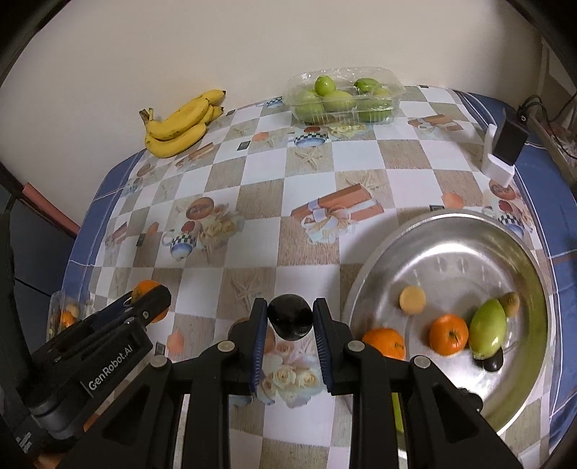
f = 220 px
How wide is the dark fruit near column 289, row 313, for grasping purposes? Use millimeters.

Just about 23 mm.

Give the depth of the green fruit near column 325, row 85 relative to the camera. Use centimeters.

About 30.9 cm from the camera.

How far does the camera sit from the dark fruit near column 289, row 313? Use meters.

Roughly 0.115 m.

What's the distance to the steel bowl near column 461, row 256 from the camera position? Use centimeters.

Estimated at 17.6 cm.

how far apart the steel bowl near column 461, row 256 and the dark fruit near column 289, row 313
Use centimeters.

The distance is about 19.0 cm.

